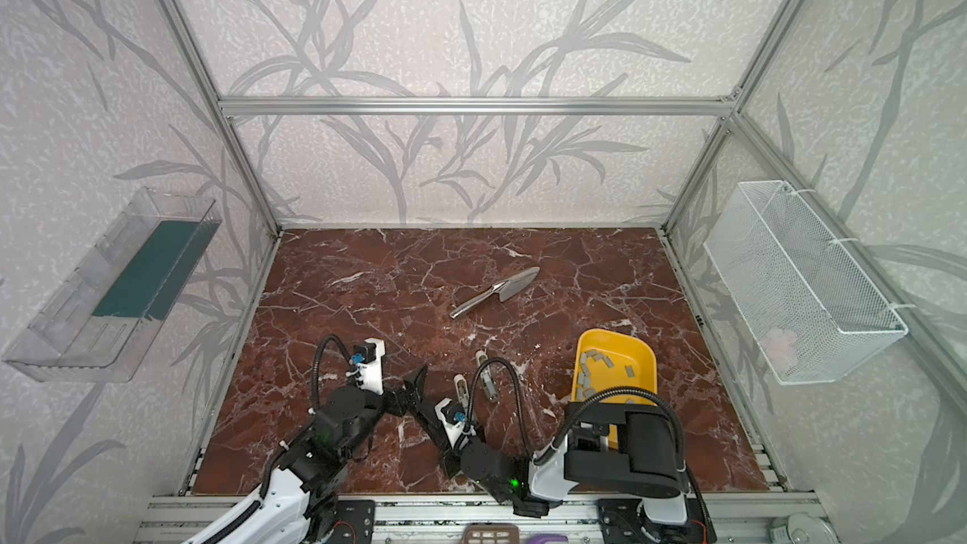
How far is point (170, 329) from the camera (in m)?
0.838
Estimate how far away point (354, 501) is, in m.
0.778
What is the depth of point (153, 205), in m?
0.785
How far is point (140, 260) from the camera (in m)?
0.732
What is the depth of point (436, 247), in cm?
119.0
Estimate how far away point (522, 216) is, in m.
1.261
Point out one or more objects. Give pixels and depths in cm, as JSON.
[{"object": "green sponge in bin", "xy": [149, 288], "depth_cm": 62.6}, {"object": "silver metal trowel", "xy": [506, 288], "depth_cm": 108.1}]
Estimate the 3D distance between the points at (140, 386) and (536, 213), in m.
1.030
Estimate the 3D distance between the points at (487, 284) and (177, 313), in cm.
70.8
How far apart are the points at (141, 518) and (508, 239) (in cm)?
101.2
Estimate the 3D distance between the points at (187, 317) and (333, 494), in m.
0.505
